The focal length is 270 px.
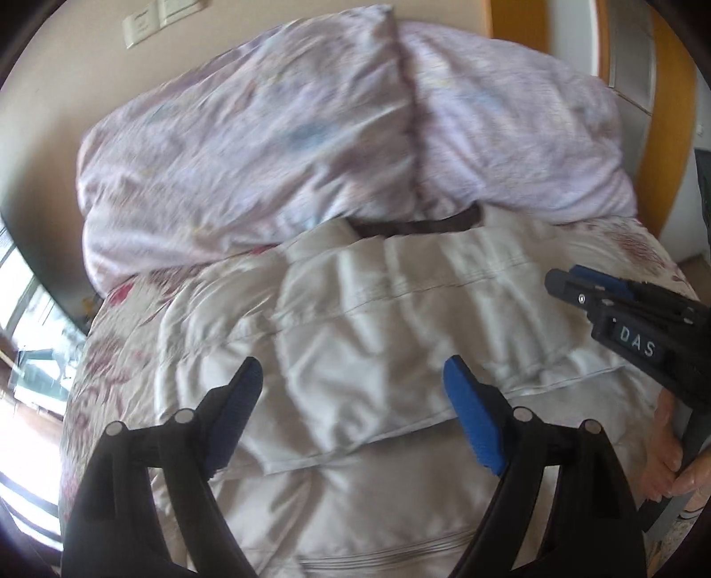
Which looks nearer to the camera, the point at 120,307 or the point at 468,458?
the point at 468,458

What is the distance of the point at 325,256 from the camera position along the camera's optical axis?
219 millimetres

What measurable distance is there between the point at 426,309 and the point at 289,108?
0.298m

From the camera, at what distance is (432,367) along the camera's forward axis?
159 millimetres

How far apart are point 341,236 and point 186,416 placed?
262 mm

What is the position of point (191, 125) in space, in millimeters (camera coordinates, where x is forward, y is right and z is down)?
(280, -228, -231)

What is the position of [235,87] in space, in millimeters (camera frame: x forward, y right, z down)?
(264, -159, -270)

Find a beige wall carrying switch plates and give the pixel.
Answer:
[177,48]

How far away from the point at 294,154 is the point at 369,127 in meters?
0.101

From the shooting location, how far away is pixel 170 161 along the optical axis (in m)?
0.305

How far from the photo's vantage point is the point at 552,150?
29.7 cm

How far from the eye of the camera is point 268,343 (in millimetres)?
179

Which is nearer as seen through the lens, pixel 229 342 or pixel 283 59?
pixel 229 342

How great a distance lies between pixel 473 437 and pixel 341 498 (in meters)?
0.097

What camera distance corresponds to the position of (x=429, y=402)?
149 millimetres

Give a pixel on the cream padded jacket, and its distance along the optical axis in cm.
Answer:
[377, 338], 17.0 cm

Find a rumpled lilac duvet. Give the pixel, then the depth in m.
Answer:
(310, 134), 0.300 m

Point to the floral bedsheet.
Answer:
[102, 364]

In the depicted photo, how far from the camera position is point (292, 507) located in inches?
4.91

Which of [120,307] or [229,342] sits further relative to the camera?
[120,307]

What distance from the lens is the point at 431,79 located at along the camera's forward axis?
11.12 inches
